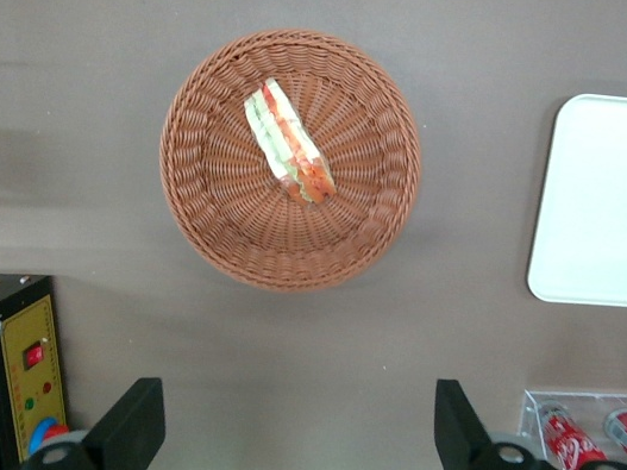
breadth of the basket @ x=211, y=213: 291 mm.
